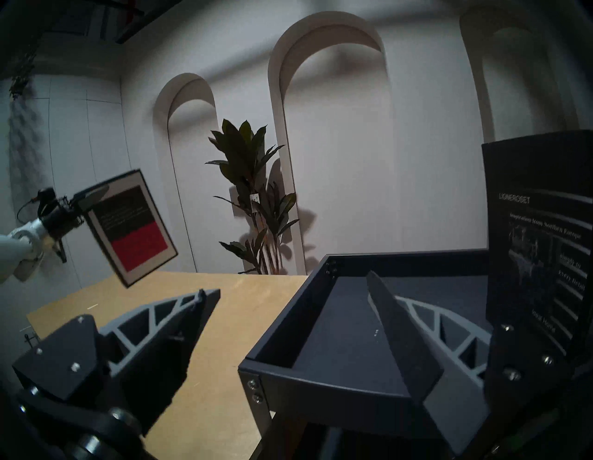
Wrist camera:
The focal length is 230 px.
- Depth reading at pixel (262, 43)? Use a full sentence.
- Pixel (262, 43) lies at roughly 4.7ft from the camera.
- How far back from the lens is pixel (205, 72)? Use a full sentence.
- Seen from the camera, pixel (205, 72) lies at a depth of 5.4ft.
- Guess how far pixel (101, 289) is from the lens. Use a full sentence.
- In this image, the depth of pixel (101, 289) is roughly 2.9ft.
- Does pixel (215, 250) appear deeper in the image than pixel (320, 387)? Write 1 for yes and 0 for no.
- 1
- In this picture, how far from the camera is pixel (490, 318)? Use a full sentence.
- The camera is separated from pixel (490, 318) by 0.9ft.
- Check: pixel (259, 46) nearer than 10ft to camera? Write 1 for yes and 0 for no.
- 1
